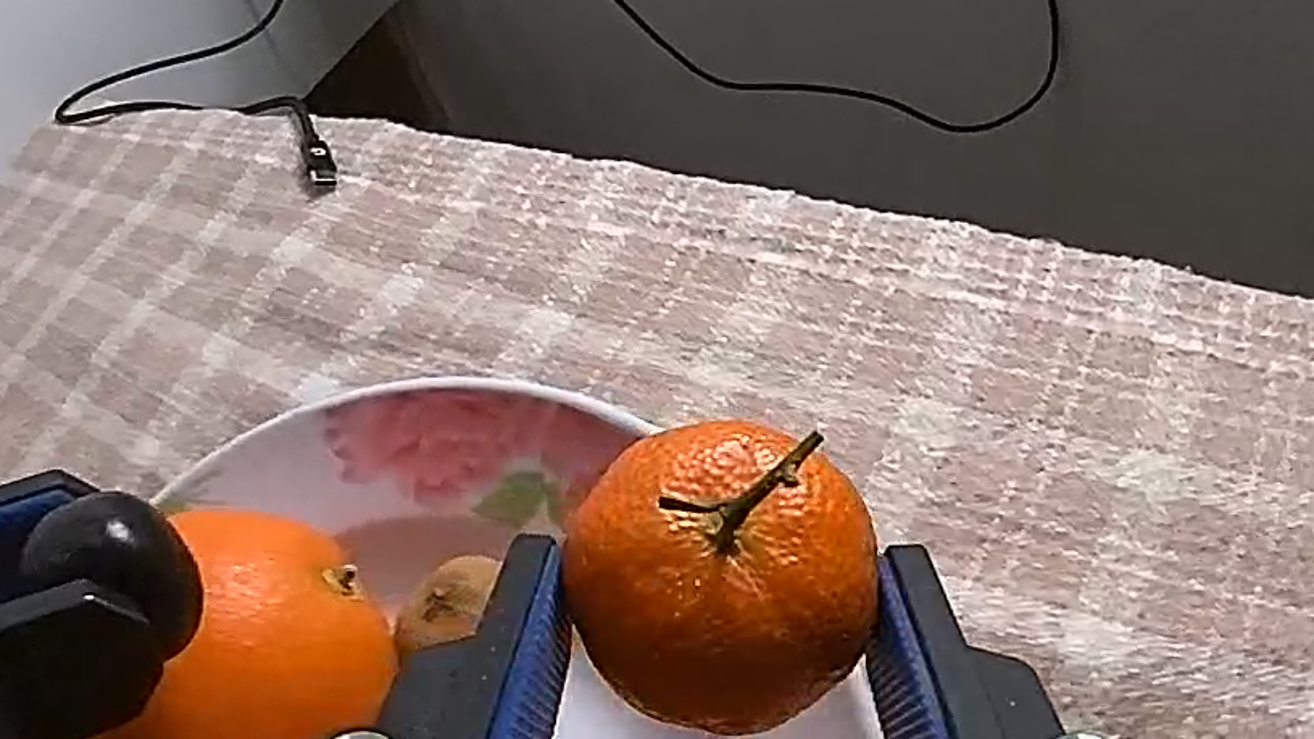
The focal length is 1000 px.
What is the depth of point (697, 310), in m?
0.237
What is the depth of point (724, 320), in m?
0.233
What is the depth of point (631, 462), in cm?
11.5
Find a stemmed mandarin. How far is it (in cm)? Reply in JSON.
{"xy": [721, 576], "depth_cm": 10.1}
